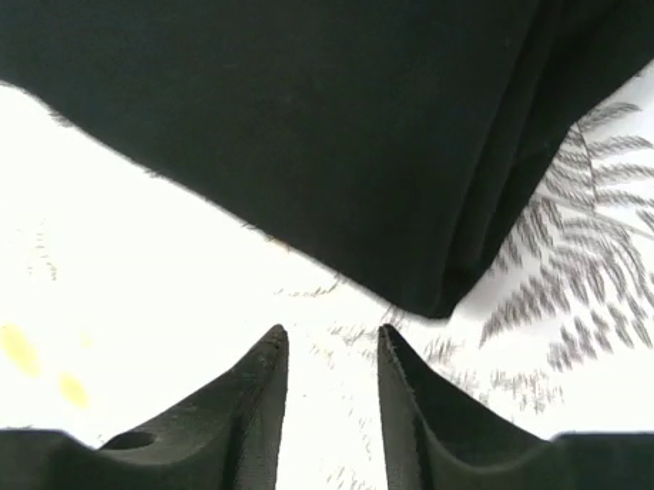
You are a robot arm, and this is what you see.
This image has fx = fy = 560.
(1) Find the distance between point 472,76 and the camera. Give it in cm. No need to be exact.
Solution: 13
(2) Find the distance between point 569,332 and the camera. Give it in cm. No need to be exact.
Solution: 16
(3) Find the distance between point 550,80 and the camera. Give it in cm. No need to be exact.
Solution: 13
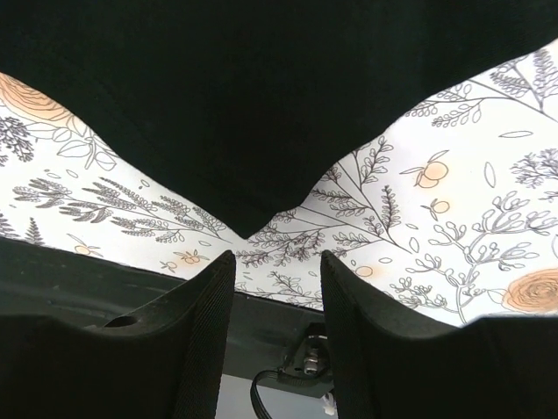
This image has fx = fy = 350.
(4) Find the distance between point 389,309 and the camera. Give it in cm. No need to be exact.
Solution: 8
(5) Find the distance between point 432,86 and the camera. Give it in cm. No need to be exact.
Solution: 11
(6) Find the distance between point 536,267 and the camera. Give it in cm. No need to be exact.
Solution: 17
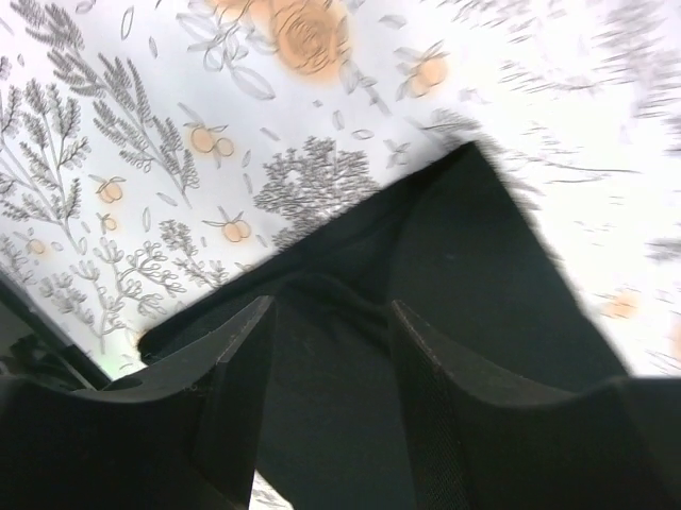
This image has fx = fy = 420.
(7) Find the distance between point 213,289 and the camera. Give it in cm. No need to be exact.
Solution: 24
(8) Find the distance between point 597,39 and the camera. Give it in cm. No need to be exact.
Solution: 15
(9) Find the distance between point 195,327 and the camera. Give it in cm. No need to be exact.
Solution: 24
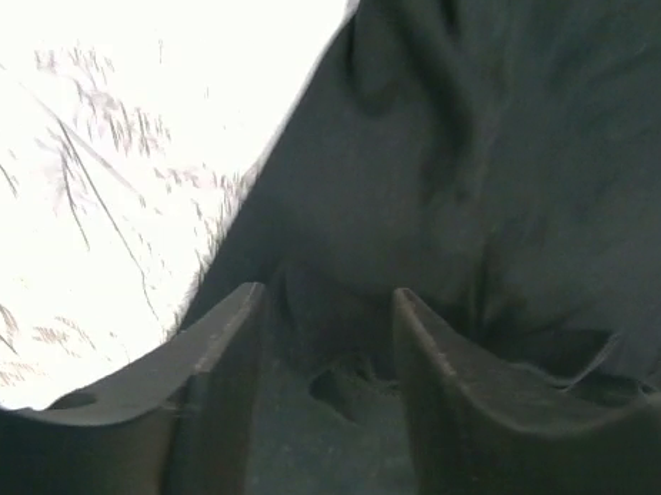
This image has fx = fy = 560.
(10) Find the distance between point 434,286 and the camera. Give it in cm. No need to be exact.
Solution: 22
(11) Find the distance between point 159,310 and the camera. Give it in cm. No need to be exact.
Solution: 19
(12) Find the distance between point 224,278 and the camera. Give it in cm. No need to be exact.
Solution: 20
